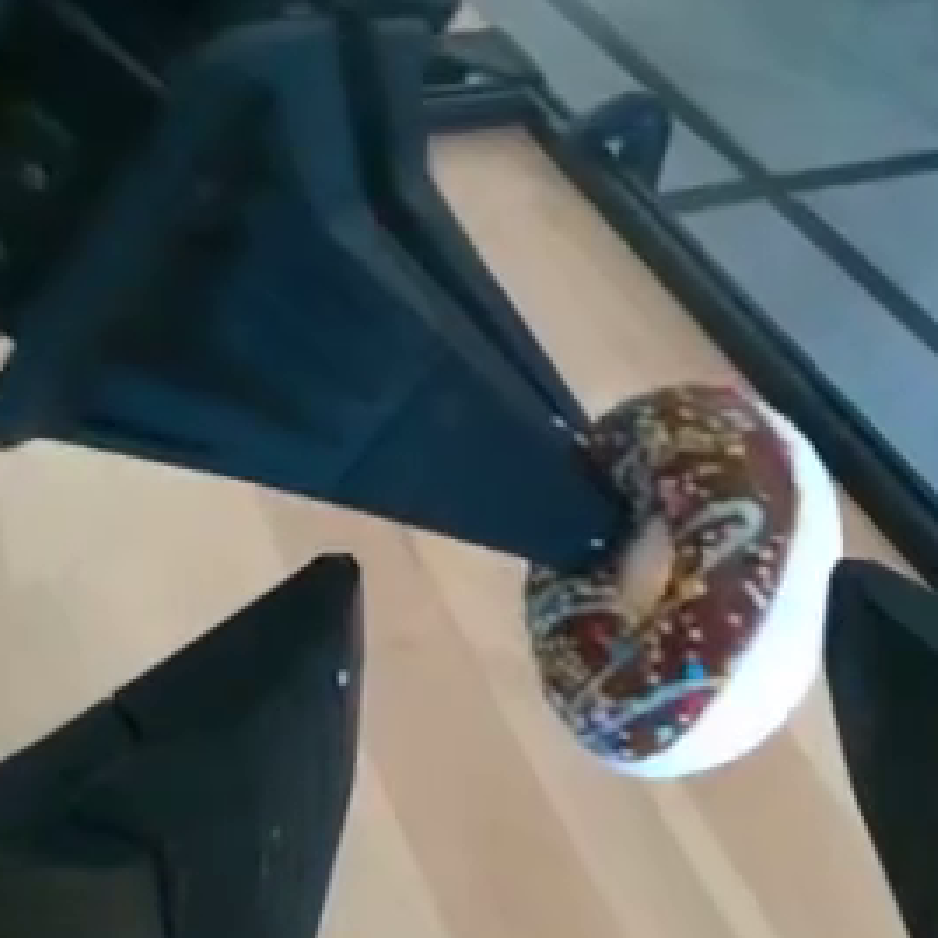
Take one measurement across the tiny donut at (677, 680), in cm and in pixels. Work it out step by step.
Physical size ≈ 4.9 cm
Opposite edges: (645, 773), (720, 388)
Apparent size = √((720 - 645)² + (773 - 388)²) = 392 px
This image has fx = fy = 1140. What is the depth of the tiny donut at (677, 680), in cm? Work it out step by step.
Depth = focal length · physical size / apparent size = 1140 · 4.9 / 392 = 14.2 cm
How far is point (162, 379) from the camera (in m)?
0.14
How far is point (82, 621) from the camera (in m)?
0.40
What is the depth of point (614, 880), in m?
0.36
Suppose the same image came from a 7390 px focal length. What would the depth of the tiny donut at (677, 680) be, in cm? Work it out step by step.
Depth = focal length · physical size / apparent size = 7390 · 4.9 / 392 = 92.4 cm
